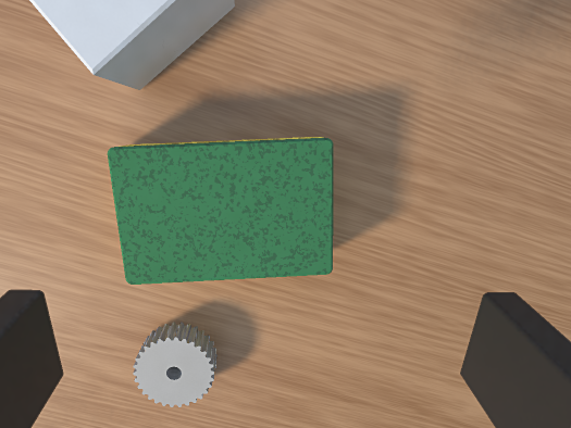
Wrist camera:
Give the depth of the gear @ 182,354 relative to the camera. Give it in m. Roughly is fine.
Its depth is about 0.19 metres.

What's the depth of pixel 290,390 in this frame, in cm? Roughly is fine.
Close to 22 centimetres.

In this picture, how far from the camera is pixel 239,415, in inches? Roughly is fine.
Around 9 inches.

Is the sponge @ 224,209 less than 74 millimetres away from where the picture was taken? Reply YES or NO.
NO

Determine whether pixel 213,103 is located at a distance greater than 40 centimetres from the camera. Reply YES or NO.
NO

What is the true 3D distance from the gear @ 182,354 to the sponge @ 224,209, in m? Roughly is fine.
Straight line: 0.08 metres.

